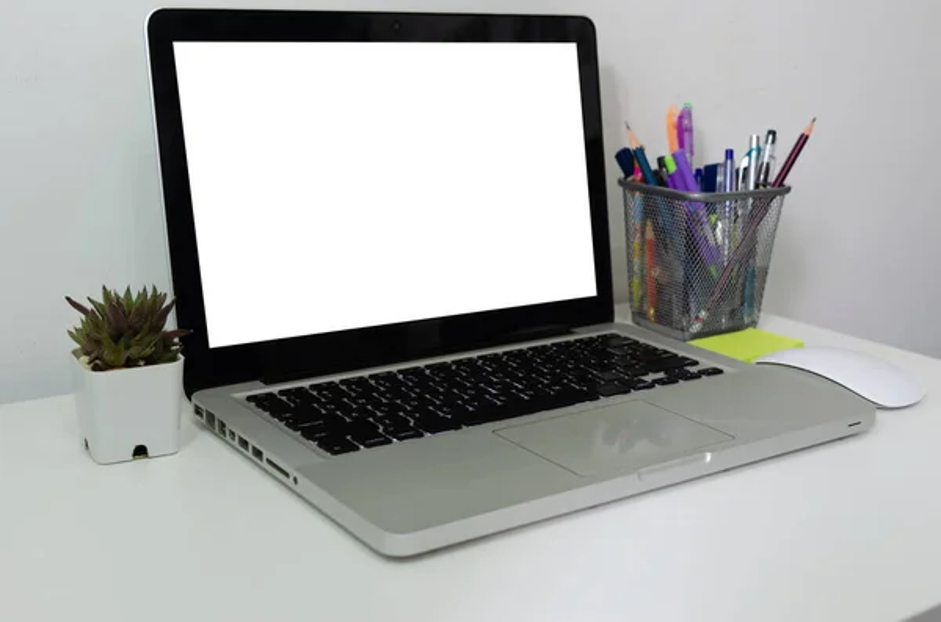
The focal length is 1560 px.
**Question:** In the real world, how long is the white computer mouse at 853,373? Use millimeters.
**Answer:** 102 mm

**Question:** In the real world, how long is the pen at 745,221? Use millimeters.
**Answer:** 129 mm

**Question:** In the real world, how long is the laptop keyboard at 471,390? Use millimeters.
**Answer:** 266 mm

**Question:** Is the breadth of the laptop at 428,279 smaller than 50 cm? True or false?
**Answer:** true

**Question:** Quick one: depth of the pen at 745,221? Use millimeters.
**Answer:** 1036 mm

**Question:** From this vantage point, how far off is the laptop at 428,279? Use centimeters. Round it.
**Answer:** 96 cm

